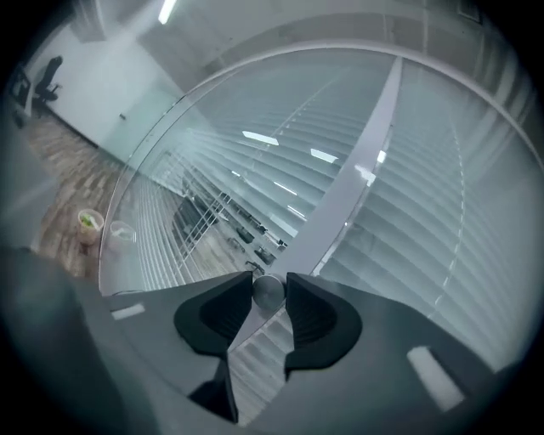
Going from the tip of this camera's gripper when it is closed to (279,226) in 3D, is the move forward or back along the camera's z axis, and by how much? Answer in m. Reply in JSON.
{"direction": "forward", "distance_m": 0.047}

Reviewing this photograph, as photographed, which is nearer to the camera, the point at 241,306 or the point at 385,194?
the point at 241,306

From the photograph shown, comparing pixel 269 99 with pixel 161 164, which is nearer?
pixel 269 99

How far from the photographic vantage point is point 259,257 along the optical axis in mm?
150

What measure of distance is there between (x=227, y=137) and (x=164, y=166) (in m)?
0.312

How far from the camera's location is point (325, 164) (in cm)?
15.4

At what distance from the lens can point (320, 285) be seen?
0.070 meters

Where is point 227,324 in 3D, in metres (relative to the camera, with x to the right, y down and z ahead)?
(-0.029, 0.070, 0.064)

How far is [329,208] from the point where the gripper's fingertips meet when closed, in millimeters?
83

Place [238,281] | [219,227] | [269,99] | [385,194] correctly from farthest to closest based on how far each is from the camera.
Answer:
[269,99] → [219,227] → [385,194] → [238,281]

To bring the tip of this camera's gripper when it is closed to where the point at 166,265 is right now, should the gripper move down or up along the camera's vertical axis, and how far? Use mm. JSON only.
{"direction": "down", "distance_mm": 55}

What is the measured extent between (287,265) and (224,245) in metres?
0.108

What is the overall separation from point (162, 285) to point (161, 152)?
586 mm

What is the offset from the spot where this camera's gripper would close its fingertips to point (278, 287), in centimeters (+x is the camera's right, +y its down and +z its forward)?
(1.2, 0.7, -1.0)

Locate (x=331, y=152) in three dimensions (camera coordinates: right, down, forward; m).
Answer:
(0.081, -0.085, 0.156)

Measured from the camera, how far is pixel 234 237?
175 millimetres

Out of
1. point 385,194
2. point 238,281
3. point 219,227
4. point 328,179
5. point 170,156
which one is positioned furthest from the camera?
point 170,156

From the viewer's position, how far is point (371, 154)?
0.109 metres

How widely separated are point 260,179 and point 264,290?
0.151 m

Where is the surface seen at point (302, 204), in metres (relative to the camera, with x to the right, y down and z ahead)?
(0.035, -0.013, 0.150)

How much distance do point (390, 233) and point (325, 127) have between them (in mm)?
183

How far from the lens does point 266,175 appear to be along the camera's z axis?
0.190 meters

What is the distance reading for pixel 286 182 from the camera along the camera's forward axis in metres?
0.171

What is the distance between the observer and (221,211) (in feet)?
0.664

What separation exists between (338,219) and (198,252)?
0.693ft

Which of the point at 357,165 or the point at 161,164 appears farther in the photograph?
the point at 161,164

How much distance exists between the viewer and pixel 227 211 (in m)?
0.197
